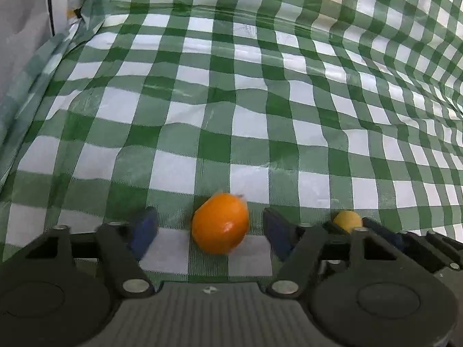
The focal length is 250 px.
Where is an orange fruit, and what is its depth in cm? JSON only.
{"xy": [221, 223], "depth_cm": 15.2}
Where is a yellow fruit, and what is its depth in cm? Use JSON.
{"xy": [347, 221], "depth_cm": 18.3}
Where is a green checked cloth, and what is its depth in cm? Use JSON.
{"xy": [253, 94], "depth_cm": 25.5}
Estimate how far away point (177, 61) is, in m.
0.267
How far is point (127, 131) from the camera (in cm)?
20.3
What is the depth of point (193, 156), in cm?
20.4
